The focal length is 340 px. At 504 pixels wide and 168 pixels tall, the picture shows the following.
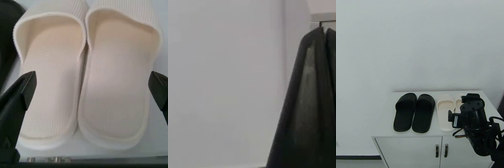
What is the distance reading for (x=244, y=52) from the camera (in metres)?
0.630

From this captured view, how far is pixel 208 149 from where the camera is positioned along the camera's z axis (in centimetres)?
82.1

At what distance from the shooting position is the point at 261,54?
63.2 centimetres

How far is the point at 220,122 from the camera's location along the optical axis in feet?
2.478

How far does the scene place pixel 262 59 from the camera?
0.639m

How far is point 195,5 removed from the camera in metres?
0.564

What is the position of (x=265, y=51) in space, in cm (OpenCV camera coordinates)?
(2.5, -6.1, 62.7)

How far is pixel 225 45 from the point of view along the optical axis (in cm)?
61.8

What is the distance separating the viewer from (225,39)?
23.96 inches

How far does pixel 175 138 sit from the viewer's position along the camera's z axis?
787mm
